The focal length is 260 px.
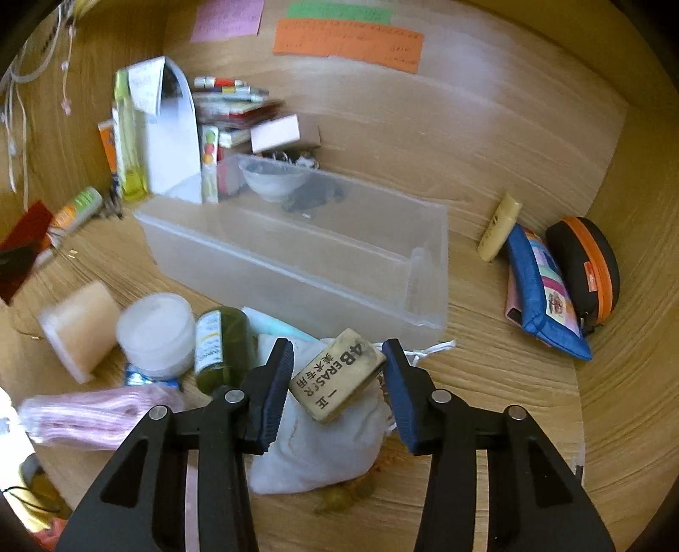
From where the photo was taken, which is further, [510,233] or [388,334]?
[510,233]

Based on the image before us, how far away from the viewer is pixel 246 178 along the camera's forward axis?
0.995ft

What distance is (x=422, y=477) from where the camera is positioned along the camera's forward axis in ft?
0.45

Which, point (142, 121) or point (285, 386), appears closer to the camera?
point (285, 386)

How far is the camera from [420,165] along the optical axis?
12.84 inches

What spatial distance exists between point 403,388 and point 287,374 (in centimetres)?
4.7

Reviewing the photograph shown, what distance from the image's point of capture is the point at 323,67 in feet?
0.89

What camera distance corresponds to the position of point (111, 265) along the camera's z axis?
0.726 feet

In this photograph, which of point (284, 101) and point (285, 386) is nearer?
point (285, 386)

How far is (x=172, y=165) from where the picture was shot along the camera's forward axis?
29.7 cm

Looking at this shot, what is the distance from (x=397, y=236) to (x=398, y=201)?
0.04 metres

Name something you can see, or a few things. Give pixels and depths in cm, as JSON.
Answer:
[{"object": "white cloth bag", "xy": [323, 442], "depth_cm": 11.3}]

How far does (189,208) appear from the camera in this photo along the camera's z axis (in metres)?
0.24

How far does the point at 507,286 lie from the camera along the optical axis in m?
0.29

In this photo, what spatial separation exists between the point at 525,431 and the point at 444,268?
0.14 meters

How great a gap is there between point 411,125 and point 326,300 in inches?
11.07

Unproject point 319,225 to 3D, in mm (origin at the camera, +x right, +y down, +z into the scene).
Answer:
(-19, -68, 310)

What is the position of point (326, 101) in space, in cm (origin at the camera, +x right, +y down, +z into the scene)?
(-1.1, -25.3, 30.5)
